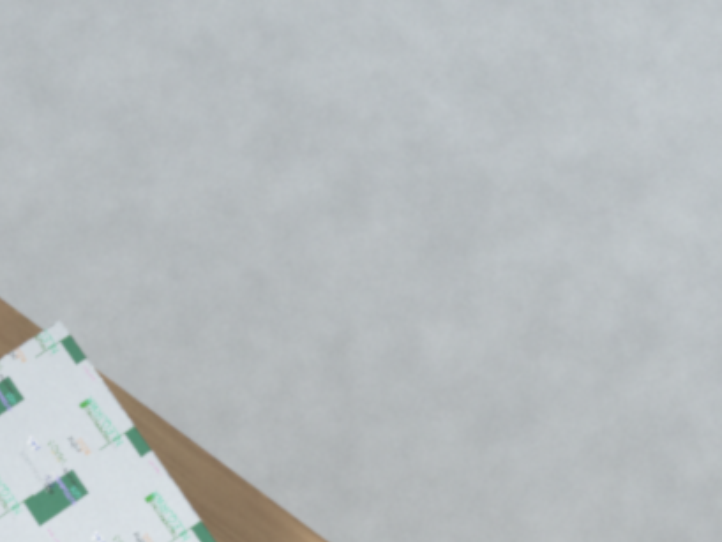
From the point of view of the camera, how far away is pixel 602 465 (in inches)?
64.44

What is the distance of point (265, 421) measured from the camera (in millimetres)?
1646

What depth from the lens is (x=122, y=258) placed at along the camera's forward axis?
5.580 ft

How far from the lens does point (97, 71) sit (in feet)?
5.81

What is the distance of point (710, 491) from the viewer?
5.346 ft

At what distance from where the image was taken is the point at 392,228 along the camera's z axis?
1.72 m

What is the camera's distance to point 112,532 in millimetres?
764
